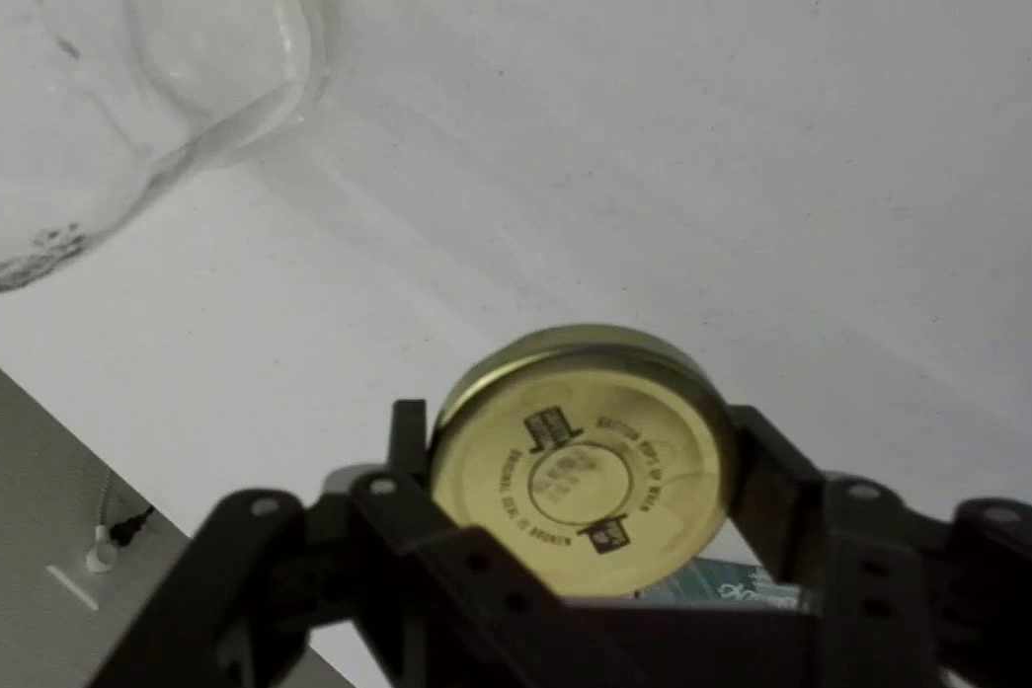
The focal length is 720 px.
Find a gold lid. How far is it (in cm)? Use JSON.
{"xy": [585, 494], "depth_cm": 14.8}
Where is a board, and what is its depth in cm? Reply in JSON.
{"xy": [703, 217], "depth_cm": 25.9}
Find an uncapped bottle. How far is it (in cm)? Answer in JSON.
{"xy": [101, 128], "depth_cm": 29.4}
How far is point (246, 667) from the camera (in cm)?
9.2
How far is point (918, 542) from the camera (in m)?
0.115
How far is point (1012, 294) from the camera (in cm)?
24.8
